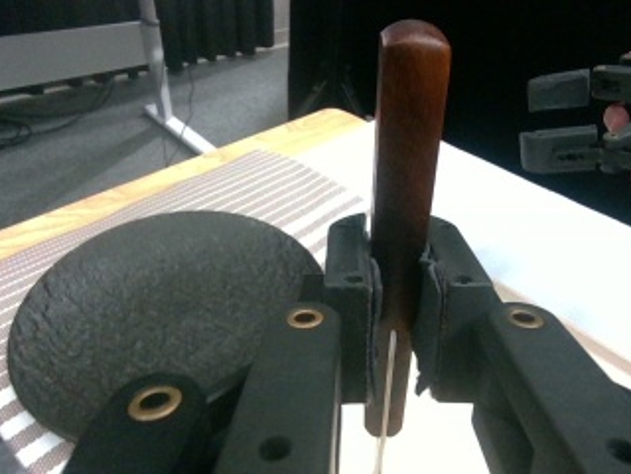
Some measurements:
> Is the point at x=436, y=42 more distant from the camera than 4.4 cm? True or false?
true
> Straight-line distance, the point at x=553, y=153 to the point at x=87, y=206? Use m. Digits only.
0.430
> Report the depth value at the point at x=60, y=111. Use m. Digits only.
1.838
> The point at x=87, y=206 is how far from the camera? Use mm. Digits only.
456
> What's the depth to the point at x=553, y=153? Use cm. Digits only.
23.2
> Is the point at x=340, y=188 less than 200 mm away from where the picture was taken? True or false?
false
